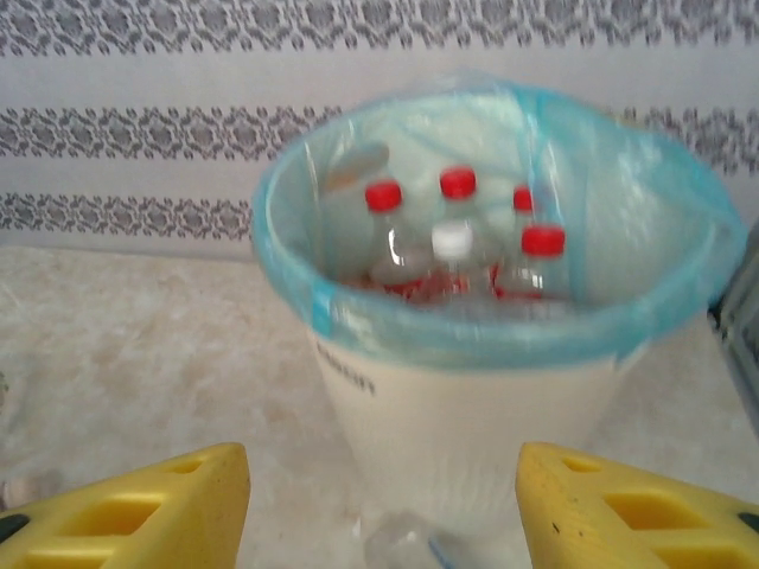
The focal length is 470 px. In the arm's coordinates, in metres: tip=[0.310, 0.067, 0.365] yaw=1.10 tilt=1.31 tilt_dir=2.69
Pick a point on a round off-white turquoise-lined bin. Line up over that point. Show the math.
Round off-white turquoise-lined bin: pixel (463, 415)
Where the gripper would land: below the image
Offset right in the image ≈ 0.034 m
Offset up in the image ≈ 0.098 m
Image right, in the arm's axes = (cos(yaw), sin(yaw)) = (cos(1.10), sin(1.10)) = (0.454, 0.891)
Image up, in the arm's axes = (-sin(yaw), cos(yaw)) = (-0.891, 0.454)
Move = offset right * image right + offset up * image up = 0.034 * (0.454, 0.891) + 0.098 * (-0.891, 0.454) = (-0.072, 0.075) m
Goal = tip + move = (0.310, 0.067) + (-0.072, 0.075) = (0.238, 0.142) m
Distance to move = sqrt((-0.072)^2 + 0.075^2) = 0.104 m
Already lined up (within 0.02 m)? 0.104 >= 0.02, so no
